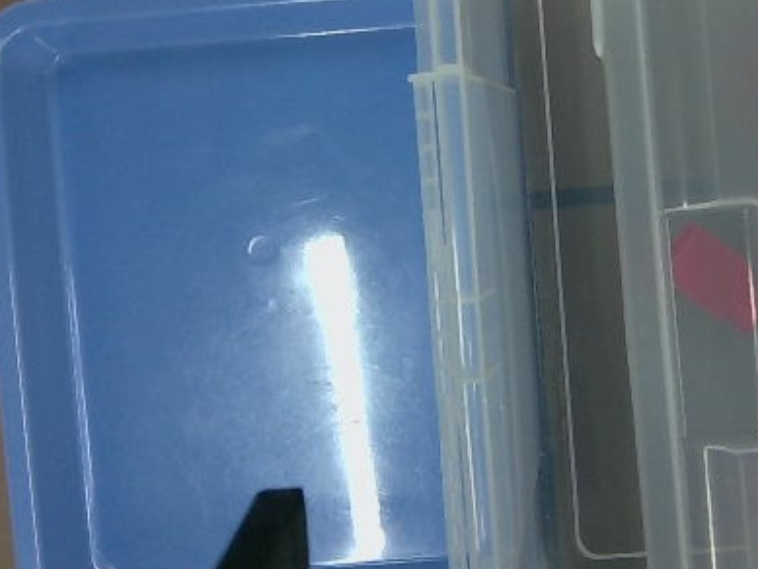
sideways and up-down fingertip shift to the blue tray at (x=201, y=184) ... Left by 176 mm, up by 20 mm.
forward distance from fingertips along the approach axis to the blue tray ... 325 mm.
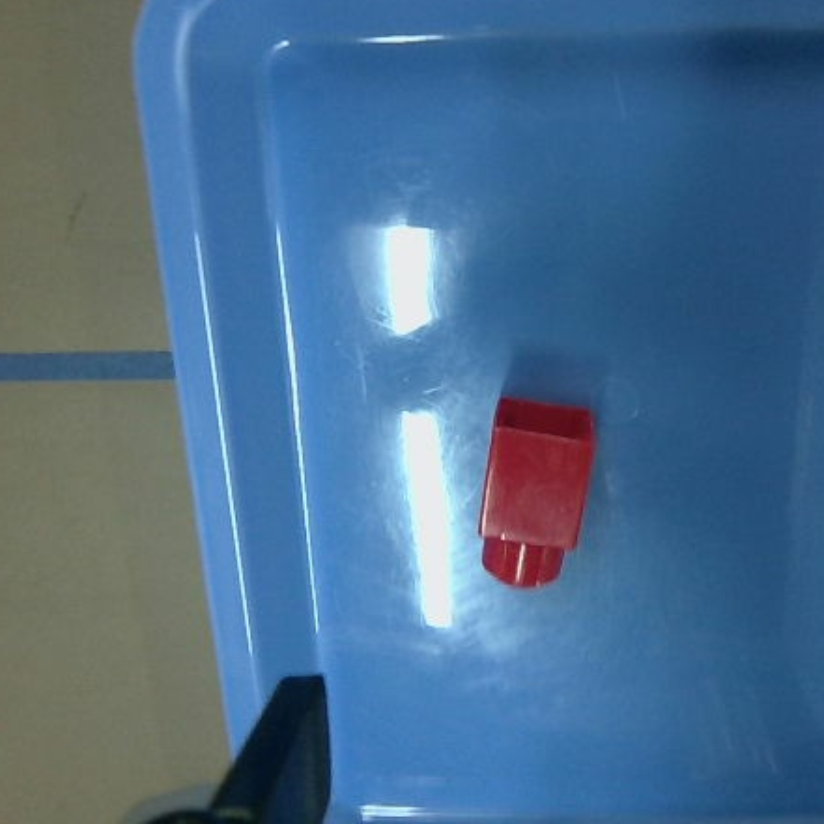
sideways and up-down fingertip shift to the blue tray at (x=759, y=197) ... Right by 58 mm, up by 101 mm.
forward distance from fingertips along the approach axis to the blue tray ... 107 mm.
